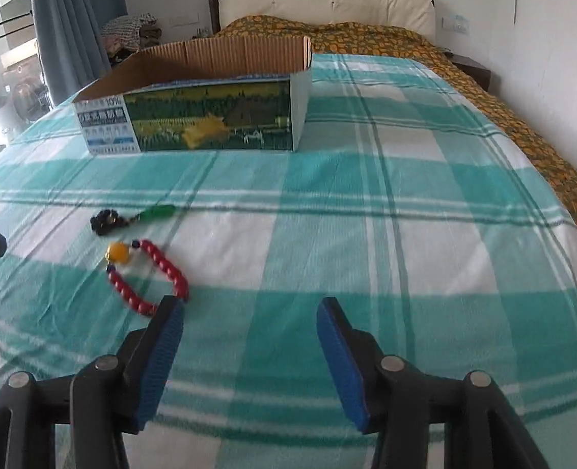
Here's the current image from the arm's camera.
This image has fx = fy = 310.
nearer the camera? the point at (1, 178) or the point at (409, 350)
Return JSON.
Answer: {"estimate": "point at (409, 350)"}
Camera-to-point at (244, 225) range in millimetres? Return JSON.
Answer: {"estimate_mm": 244}
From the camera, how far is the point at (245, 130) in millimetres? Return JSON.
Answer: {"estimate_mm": 306}
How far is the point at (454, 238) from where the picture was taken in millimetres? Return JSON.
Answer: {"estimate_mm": 228}
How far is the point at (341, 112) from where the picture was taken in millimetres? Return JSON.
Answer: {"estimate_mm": 396}
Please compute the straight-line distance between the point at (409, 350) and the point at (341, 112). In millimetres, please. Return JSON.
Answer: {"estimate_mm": 325}
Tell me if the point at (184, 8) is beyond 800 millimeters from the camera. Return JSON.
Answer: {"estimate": true}
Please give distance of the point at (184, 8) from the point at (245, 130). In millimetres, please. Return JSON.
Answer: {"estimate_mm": 2470}
